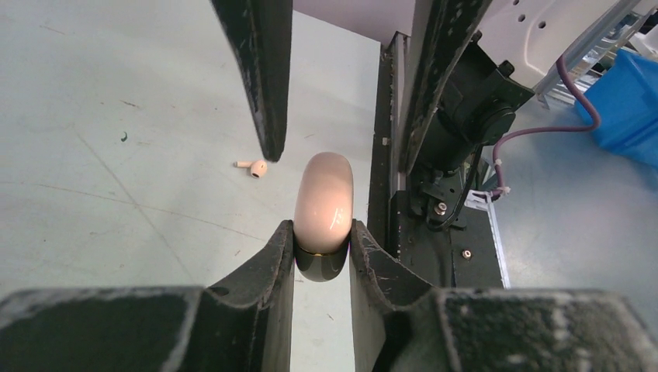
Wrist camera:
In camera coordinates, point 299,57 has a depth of 0.482 m.
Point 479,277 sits 0.342 m from the camera.
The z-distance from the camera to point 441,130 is 0.368 m.
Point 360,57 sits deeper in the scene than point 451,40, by 0.440 m.
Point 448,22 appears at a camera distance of 0.090 m.
